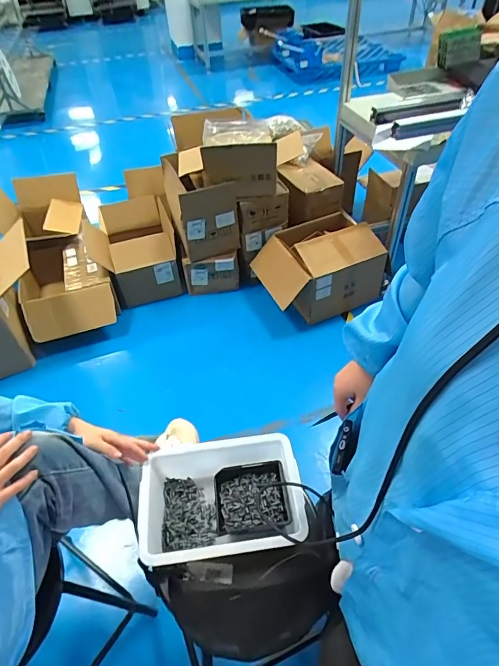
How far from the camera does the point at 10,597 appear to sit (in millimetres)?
591

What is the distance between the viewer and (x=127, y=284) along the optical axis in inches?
68.57

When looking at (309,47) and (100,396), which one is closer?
(100,396)

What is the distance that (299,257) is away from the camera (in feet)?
5.227

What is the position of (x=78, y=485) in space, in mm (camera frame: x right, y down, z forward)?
(-268, 239, 652)

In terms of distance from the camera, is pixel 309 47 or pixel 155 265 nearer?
pixel 155 265

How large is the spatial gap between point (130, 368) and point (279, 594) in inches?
44.46

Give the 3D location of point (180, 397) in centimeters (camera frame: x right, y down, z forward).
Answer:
(-26.8, 25.3, 162.7)

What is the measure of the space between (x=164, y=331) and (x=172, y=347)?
0.073 metres

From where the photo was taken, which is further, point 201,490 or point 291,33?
point 291,33

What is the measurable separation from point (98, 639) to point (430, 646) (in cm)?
98.8

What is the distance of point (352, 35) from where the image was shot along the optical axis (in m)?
1.260

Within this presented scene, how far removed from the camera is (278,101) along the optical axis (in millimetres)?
2584

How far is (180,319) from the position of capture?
5.701ft

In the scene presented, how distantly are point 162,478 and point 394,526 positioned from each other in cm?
54.8

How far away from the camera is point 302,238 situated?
1.708 meters

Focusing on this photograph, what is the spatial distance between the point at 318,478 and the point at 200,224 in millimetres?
1001

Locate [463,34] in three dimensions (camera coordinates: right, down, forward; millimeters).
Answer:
(645, -899, 1255)

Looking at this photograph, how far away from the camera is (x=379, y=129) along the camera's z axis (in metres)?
1.312

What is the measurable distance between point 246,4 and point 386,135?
1455 mm

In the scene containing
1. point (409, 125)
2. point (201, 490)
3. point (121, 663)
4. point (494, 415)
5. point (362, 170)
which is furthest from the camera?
point (362, 170)

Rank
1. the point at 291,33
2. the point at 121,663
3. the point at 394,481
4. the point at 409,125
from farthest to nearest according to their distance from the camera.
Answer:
the point at 291,33 → the point at 409,125 → the point at 121,663 → the point at 394,481

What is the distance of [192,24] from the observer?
2140 millimetres
